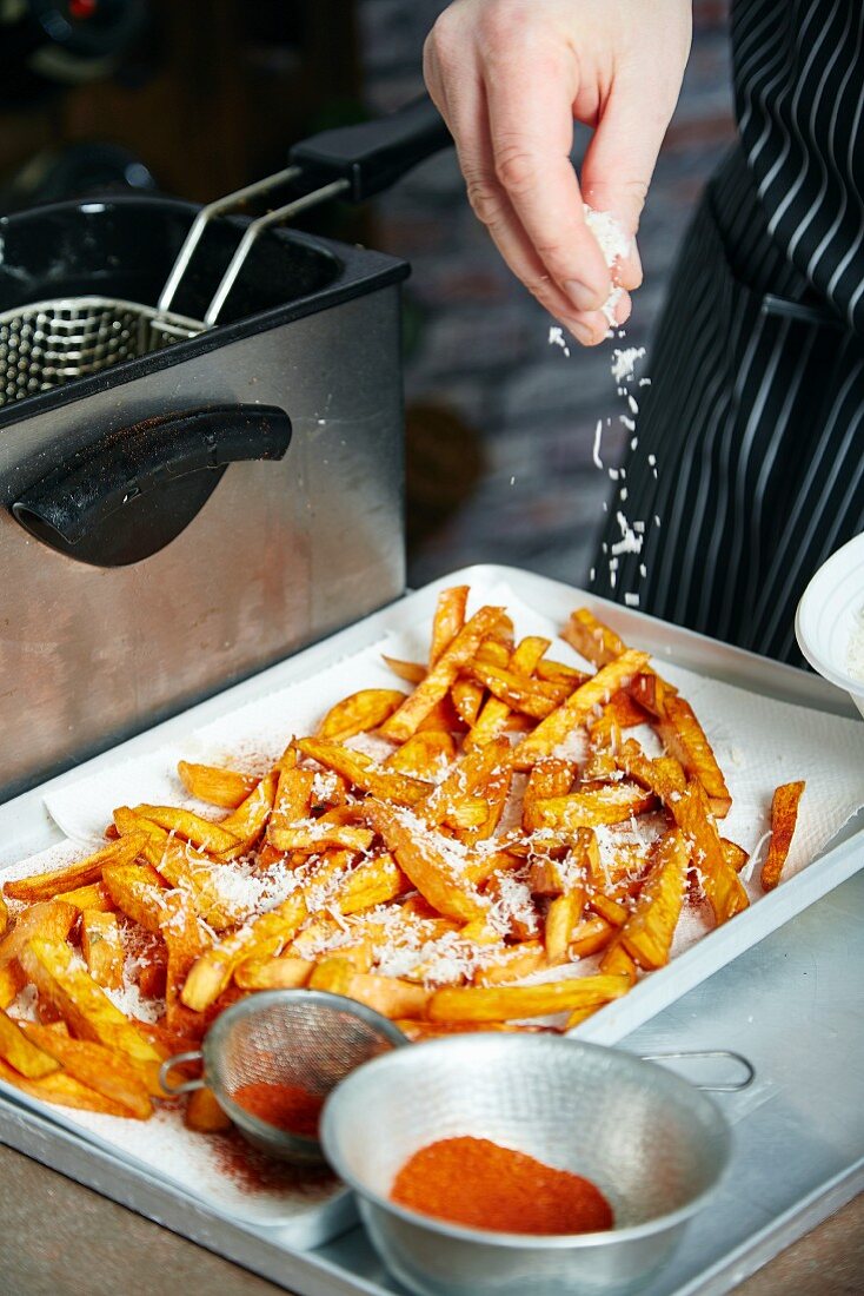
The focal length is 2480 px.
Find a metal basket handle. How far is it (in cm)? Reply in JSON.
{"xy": [330, 176], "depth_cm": 100.9}
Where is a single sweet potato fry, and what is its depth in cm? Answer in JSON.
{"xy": [782, 831], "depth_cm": 84.4}
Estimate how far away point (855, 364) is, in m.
0.997
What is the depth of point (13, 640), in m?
0.860
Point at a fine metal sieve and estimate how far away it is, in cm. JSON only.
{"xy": [284, 1055], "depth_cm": 71.2}
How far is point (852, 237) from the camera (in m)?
0.970
